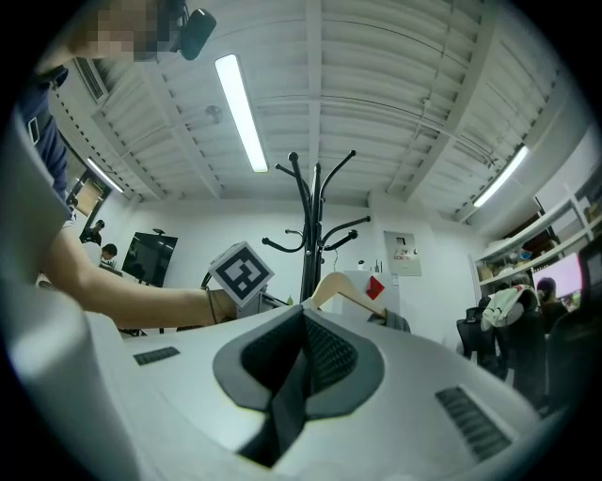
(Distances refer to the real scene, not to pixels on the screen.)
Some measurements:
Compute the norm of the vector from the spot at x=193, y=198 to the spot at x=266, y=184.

1.63 m.

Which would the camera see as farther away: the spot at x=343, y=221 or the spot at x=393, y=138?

The spot at x=343, y=221.

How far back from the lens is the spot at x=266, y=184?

2.20 m.

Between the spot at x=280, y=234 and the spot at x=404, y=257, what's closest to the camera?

The spot at x=404, y=257.

